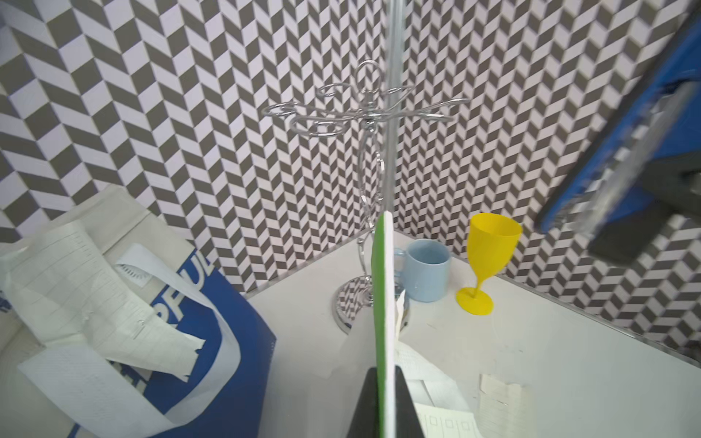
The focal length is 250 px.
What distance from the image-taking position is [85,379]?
0.147 metres

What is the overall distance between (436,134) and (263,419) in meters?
0.624

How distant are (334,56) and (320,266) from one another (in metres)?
0.422

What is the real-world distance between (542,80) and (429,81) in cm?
23.0

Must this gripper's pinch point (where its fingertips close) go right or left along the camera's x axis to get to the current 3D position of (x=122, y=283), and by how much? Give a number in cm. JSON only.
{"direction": "left", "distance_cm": 19.8}

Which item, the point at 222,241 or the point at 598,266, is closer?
the point at 222,241

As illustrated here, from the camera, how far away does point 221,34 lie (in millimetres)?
351

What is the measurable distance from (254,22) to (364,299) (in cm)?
46.7

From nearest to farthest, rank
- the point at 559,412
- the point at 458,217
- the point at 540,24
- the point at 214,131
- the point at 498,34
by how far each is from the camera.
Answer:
the point at 559,412
the point at 214,131
the point at 540,24
the point at 498,34
the point at 458,217

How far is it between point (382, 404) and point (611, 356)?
1.786 ft

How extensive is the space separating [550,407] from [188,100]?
652 millimetres

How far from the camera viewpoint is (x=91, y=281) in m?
0.172

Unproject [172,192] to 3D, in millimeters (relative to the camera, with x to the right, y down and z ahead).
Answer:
(-304, -61, 372)

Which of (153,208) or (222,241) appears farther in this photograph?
(222,241)

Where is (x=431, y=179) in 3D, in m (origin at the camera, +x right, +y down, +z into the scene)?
(0.160, -0.142, 0.662)

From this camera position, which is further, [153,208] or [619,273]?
[619,273]

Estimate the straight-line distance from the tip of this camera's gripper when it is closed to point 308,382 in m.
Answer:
0.318

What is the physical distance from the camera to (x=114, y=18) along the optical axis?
0.278 metres

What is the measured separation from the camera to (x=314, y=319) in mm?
454

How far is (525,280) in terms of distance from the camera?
0.590 meters

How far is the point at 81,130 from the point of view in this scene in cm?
28.8

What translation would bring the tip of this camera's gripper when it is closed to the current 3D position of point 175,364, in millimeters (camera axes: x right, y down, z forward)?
(-171, 54, 116)

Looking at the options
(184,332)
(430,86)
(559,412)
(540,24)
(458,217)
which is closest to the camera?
(184,332)

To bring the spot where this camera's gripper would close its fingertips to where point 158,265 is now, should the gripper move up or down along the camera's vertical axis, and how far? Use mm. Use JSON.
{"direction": "up", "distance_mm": 25}

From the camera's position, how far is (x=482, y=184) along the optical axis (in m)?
0.580

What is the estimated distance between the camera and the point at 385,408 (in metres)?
0.065

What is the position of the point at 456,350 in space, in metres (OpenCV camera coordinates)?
(0.140, 0.180, 0.412)
